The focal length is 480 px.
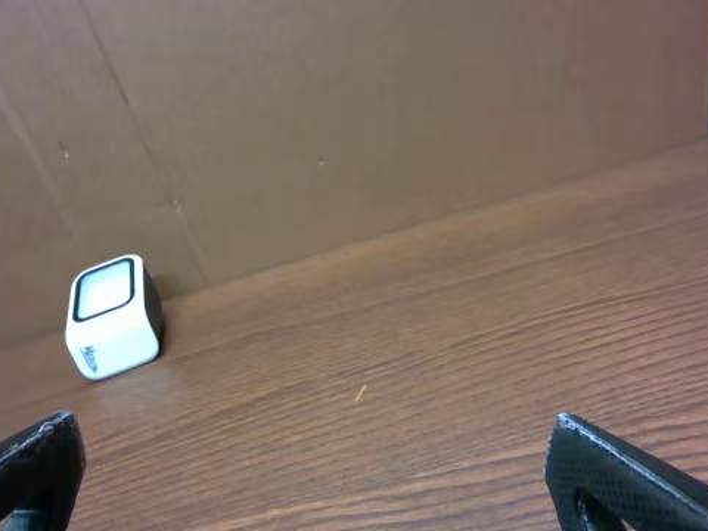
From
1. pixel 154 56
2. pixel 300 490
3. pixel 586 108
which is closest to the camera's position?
pixel 300 490

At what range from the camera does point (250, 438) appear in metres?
0.364

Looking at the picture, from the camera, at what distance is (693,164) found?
1.910 ft

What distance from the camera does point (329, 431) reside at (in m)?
0.351

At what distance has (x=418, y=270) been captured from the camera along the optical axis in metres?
0.529

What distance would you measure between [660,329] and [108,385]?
0.501 meters

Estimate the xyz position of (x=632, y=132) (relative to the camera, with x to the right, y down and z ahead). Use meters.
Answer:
(0.346, -0.167, 0.625)

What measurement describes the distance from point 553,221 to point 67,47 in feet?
1.891

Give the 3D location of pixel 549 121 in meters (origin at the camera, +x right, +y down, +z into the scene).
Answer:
(0.238, -0.177, 0.606)

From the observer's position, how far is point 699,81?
610 mm

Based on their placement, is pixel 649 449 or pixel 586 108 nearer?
pixel 649 449

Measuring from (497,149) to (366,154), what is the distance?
0.165 metres

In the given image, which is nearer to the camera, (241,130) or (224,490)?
(224,490)

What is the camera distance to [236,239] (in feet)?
2.050

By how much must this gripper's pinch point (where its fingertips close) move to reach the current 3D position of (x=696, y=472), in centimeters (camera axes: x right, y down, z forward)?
(18.5, 7.3, 16.8)

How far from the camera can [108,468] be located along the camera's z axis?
0.373 metres

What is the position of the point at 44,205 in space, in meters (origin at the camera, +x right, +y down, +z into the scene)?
(-0.395, -0.076, 0.577)

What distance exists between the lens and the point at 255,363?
1.484 ft

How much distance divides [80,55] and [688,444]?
639 millimetres

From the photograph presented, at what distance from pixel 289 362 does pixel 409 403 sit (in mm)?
131

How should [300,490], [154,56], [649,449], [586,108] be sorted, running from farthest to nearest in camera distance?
[586,108], [154,56], [300,490], [649,449]

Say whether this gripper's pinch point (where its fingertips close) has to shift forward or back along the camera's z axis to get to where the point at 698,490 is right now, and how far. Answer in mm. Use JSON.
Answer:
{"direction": "back", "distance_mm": 27}

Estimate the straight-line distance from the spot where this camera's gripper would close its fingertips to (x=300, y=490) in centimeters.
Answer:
24.7

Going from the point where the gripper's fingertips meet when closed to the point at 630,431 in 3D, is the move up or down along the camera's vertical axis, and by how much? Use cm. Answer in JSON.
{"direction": "down", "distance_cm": 6.3}

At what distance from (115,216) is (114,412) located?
26.8cm

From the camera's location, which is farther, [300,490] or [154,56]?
[154,56]

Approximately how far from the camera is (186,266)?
633 mm
